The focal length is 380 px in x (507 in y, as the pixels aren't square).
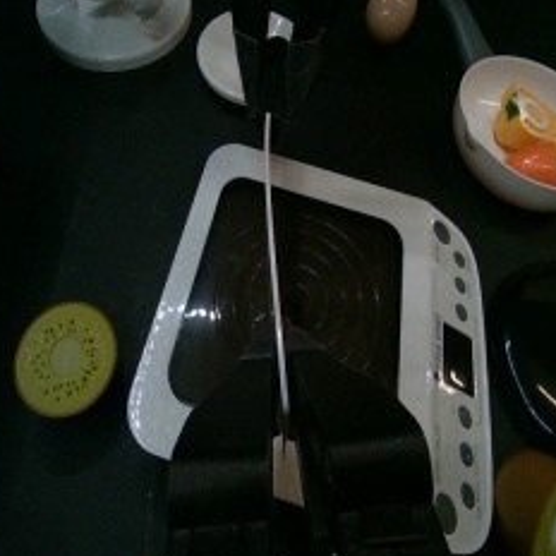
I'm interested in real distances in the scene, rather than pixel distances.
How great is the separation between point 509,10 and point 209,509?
46.4 cm

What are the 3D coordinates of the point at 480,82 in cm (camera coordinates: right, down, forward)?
(16.4, -11.9, 30.5)

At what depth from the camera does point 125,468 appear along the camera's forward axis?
0.19 metres

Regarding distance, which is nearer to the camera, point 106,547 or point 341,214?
point 106,547

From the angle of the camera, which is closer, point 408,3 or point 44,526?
point 44,526

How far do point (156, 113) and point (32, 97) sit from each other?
0.09 metres

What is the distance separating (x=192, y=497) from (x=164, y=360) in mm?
133

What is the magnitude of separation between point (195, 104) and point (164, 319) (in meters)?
0.15

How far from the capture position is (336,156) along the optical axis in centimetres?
28.4

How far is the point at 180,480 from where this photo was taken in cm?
6.9

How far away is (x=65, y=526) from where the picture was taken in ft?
0.58

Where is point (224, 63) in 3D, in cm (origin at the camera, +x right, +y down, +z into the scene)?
(-4.4, -13.0, 30.5)

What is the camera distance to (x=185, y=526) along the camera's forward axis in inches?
2.69

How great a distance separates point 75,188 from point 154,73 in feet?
0.32

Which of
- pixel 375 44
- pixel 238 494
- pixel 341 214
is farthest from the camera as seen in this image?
pixel 375 44

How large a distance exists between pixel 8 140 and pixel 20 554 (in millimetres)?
205

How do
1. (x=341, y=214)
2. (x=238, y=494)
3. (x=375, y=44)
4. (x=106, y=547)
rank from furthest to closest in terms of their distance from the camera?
1. (x=375, y=44)
2. (x=341, y=214)
3. (x=106, y=547)
4. (x=238, y=494)

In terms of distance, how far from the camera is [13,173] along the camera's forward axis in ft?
0.82

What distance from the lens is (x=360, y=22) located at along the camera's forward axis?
35.1cm

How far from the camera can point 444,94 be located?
32.3 cm

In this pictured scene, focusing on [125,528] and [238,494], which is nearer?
[238,494]

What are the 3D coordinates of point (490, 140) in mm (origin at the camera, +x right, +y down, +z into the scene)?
(164, -80, 293)

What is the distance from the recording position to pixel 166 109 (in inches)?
11.24
